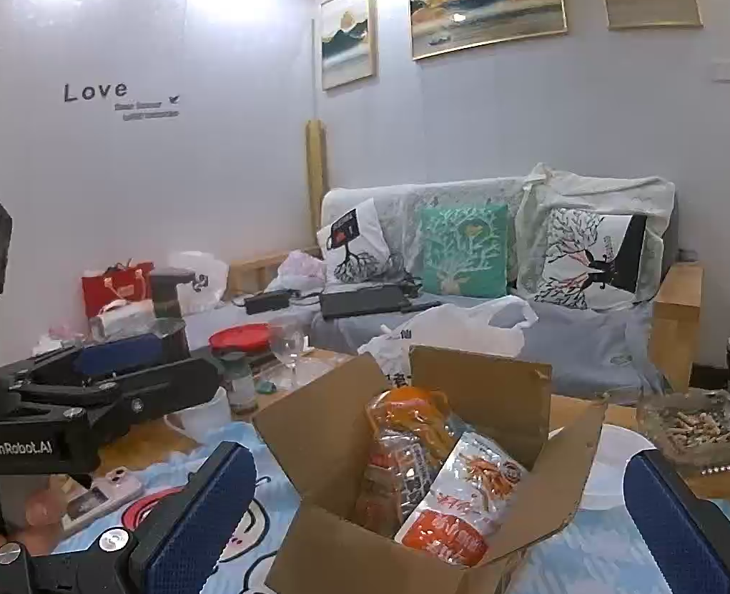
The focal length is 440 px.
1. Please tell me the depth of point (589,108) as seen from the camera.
About 1513 millimetres
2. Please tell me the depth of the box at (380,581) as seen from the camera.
About 227 millimetres
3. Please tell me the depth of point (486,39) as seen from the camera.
About 1728 millimetres
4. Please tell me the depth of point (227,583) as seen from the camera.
About 340 millimetres
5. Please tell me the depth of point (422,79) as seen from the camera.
About 2017 millimetres
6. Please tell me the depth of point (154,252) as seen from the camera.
About 1928 millimetres
